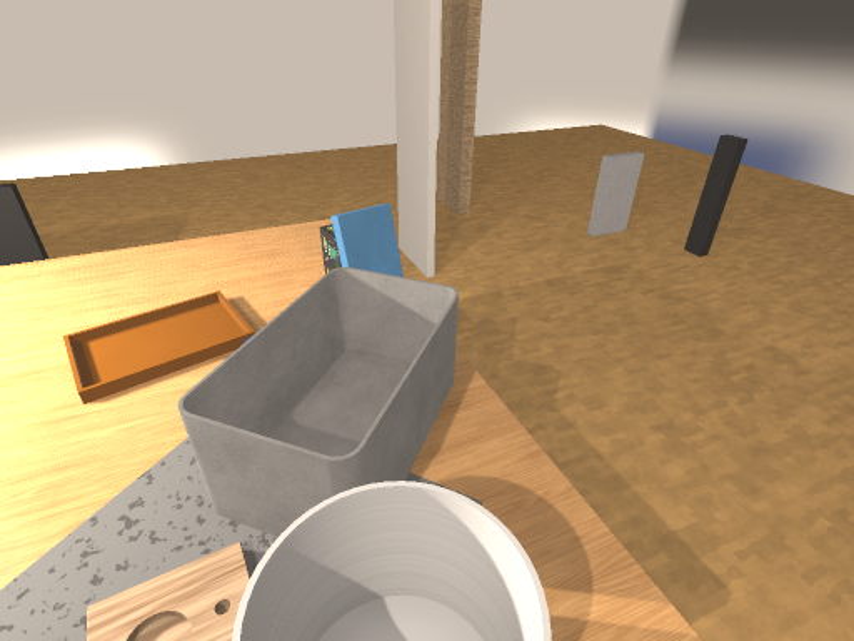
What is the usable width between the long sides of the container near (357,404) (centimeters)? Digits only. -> 18
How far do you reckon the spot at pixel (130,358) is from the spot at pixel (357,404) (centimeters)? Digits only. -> 36
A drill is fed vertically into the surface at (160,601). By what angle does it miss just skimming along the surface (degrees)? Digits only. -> 89
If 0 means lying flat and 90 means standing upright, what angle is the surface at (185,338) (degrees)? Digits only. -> 0
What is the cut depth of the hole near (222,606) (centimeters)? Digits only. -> 1
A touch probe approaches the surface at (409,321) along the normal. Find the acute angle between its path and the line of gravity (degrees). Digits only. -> 90
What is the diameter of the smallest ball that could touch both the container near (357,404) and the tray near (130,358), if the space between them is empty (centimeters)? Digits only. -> 13
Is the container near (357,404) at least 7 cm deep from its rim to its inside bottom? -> yes
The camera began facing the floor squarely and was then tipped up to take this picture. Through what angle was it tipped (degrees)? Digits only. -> 57
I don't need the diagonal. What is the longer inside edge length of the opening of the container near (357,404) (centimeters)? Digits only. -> 30
